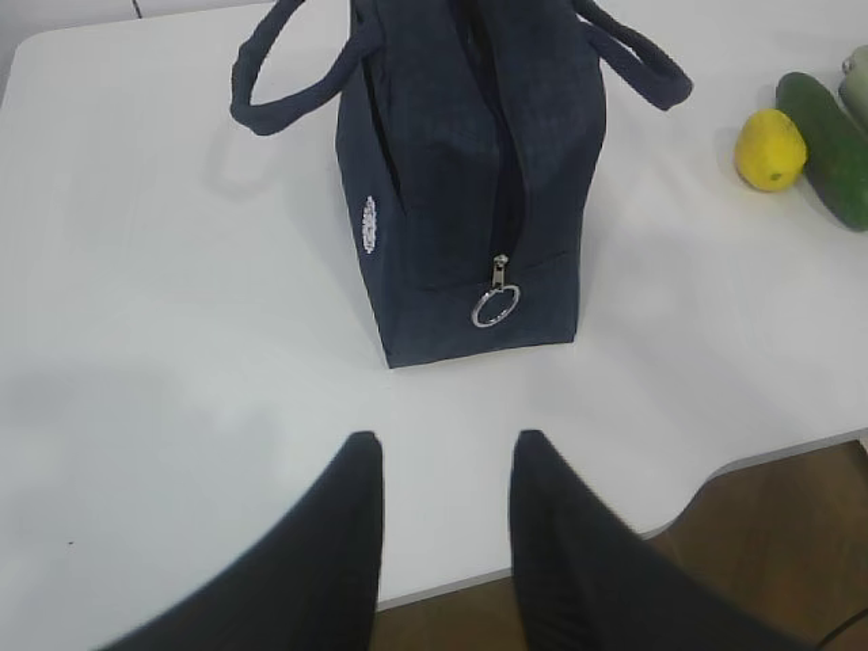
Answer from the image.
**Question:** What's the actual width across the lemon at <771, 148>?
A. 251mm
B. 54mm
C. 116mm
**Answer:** B

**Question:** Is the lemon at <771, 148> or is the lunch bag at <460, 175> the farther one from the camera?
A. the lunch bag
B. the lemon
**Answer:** B

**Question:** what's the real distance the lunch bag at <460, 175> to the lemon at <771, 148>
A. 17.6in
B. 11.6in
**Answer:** B

